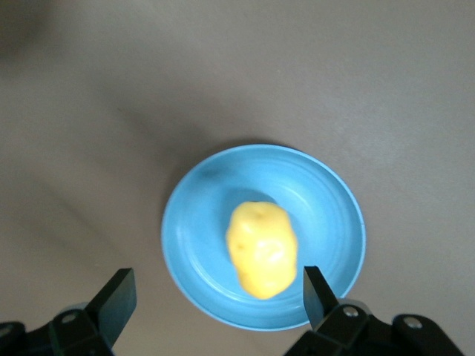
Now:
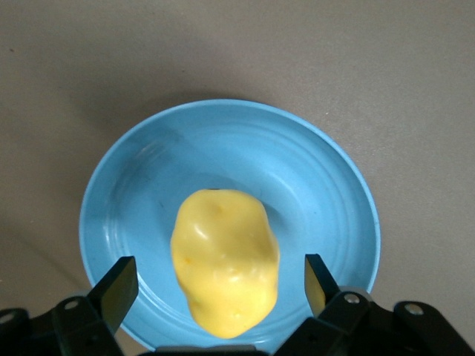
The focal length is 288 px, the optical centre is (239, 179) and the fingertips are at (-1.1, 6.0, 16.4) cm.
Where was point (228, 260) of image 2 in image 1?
[265, 248]
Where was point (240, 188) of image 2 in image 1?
[270, 199]
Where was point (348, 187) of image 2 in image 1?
[344, 200]
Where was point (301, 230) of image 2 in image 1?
[312, 229]
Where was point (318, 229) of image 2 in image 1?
[324, 228]
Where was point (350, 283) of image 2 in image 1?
[346, 266]
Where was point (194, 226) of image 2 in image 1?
[244, 225]
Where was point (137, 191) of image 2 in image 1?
[200, 203]
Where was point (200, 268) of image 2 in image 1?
[248, 251]
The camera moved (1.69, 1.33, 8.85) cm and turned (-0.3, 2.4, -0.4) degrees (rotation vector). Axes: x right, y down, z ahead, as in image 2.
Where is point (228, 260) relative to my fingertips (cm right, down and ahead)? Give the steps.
Match in image 1: (265, 248)
Lens distortion: small
Without the rotation = (265, 248) rotated by (0.3, -2.4, 0.4) degrees = (252, 246)
Shift in x = 252 - 228 = 24 px
Pixels from centre = 252 - 239 = 13 px
Depth = (focal length * move right - pixels from centre * move ahead) / shift = (288 * 1.69 - 13 * 8.85) / 24 = (486.72 - 115.05) / 24 = 371.67 / 24 = 15.5 cm
Right of the camera = (x - centre x) * depth / focal length = (228 - 239) * 15.5 / 288 = -0.6 cm
Down from the camera = (y - centre y) * depth / focal length = (260 - 179) * 15.5 / 288 = 4.4 cm
Offset = (right, down, depth) - fingertips = (-0.6, 4.4, 15.5) - (-1.1, 6.0, 16.4) = (0.5, -1.6, -0.9) cm
Would closing now pinch that exact spot? maybe
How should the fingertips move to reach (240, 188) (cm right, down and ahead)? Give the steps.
Match in image 1: (270, 199)
Lens distortion: small
Without the rotation = (270, 199) rotated by (0.3, -2.4, 0.4) degrees = (258, 198)
Shift in x = 258 - 240 = 18 px
Pixels from centre = 258 - 239 = 19 px
Depth = (focal length * move right - pixels from centre * move ahead) / shift = (288 * 1.69 - 19 * 8.85) / 18 = (486.72 - 168.15) / 18 = 318.57 / 18 = 17.7 cm
Right of the camera = (x - centre x) * depth / focal length = (240 - 239) * 17.7 / 288 = 0.1 cm
Down from the camera = (y - centre y) * depth / focal length = (188 - 179) * 17.7 / 288 = 0.6 cm
Offset = (right, down, depth) - fingertips = (0.1, 0.6, 17.7) - (-1.1, 6.0, 16.4) = (1.2, -5.4, 1.3) cm
Would closing now pinch that exact spot? no
